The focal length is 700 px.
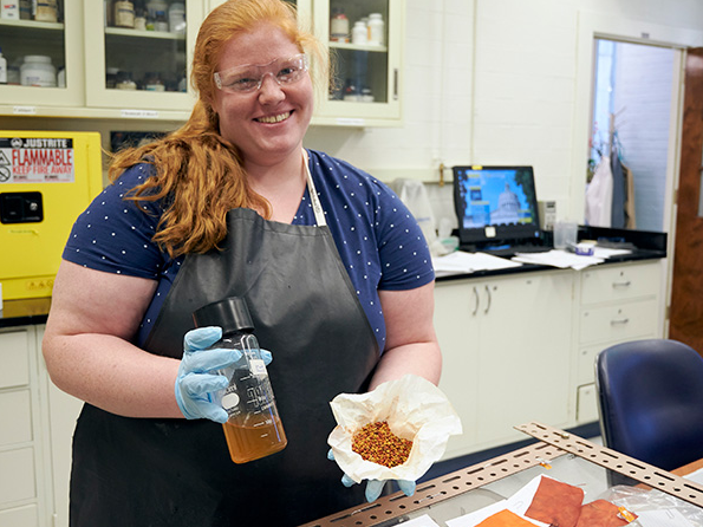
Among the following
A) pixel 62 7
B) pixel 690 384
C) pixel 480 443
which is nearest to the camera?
pixel 690 384

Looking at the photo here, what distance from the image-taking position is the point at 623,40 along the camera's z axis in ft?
14.5

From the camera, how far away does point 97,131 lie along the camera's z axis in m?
2.79

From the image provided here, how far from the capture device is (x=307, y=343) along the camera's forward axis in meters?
1.22

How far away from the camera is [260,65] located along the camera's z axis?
124cm

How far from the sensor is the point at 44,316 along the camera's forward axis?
2177mm

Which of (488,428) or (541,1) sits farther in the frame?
(541,1)

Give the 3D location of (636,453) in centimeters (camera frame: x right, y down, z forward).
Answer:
(70, 46, 172)

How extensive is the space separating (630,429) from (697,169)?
350 cm

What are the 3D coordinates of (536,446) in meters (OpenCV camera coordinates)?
(0.35, 0.34, 1.31)

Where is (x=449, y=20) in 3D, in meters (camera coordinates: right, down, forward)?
(0.52, -1.28, 3.64)

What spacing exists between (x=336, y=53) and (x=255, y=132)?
6.25ft

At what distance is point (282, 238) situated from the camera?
1260 mm

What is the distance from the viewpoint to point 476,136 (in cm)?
382

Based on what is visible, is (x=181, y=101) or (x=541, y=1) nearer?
(x=181, y=101)

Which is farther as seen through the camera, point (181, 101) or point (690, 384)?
point (181, 101)

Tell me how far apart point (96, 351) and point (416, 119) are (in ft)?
8.91

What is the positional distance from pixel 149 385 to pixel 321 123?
6.76ft

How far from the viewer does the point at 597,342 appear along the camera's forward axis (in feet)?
11.7

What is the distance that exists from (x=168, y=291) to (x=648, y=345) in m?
1.30

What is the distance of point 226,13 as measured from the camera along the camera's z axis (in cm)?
125

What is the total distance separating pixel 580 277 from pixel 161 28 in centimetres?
224

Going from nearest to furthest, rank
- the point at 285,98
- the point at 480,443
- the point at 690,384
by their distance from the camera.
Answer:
1. the point at 285,98
2. the point at 690,384
3. the point at 480,443
